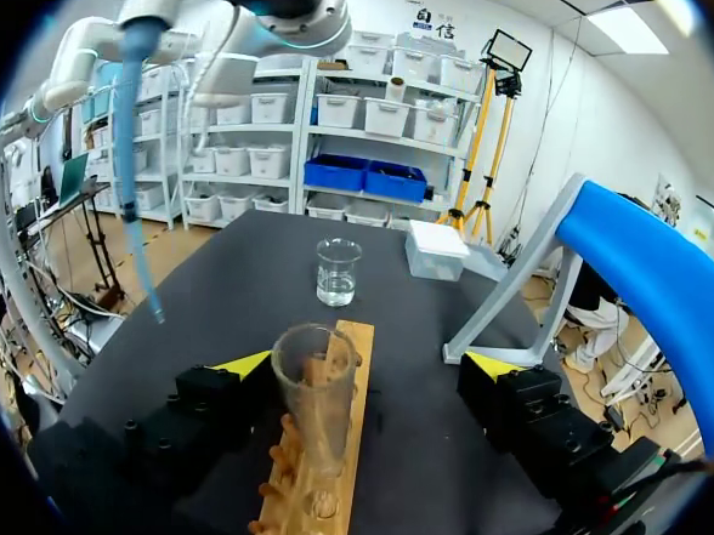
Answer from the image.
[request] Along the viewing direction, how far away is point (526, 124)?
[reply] 1.68 m
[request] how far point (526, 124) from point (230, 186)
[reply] 2.81 m
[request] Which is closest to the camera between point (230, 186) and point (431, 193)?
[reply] point (431, 193)
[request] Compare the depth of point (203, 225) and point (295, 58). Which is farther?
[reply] point (203, 225)
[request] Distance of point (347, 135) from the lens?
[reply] 1.55 m
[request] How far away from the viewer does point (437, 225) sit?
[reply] 0.54 m
